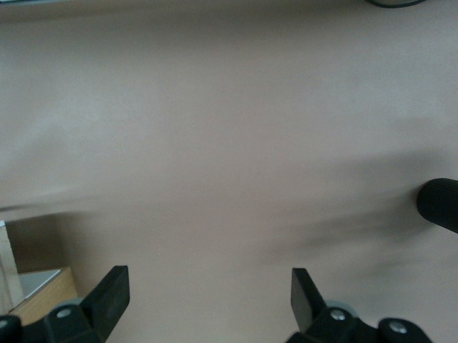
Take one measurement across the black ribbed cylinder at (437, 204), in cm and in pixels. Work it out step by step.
Physical size ≈ 9.2 cm
Opposite edges: (437, 179), (437, 224)
Size in pixels = 224 − 179 = 45 px
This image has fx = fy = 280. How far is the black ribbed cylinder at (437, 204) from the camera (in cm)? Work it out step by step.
Distance = focal length × physical size / size in pixels = 280 × 9.2 / 45 = 57.2 cm
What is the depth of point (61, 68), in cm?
53.8
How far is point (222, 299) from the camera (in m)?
0.61
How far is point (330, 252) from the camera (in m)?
0.60
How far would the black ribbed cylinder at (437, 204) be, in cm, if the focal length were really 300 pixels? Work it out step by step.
Distance = focal length × physical size / size in pixels = 300 × 9.2 / 45 = 61.3 cm
